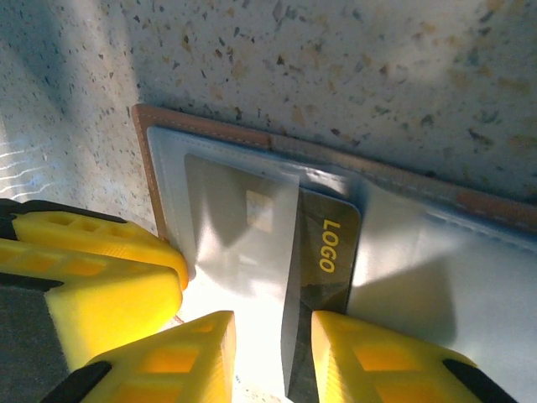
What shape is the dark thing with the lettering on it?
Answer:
It looks like a rectangle with rounded corners.
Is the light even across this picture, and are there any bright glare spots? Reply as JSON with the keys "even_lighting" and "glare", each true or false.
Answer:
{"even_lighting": false, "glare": true}
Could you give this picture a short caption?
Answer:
Yellow gripper at a clear card holder
Which way in the onboard image, up or down, gets the tool pointing at the LOGO card at pixel [326, 251]?
Answer:
up
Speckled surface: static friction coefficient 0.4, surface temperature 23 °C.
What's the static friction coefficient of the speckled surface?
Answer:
0.4
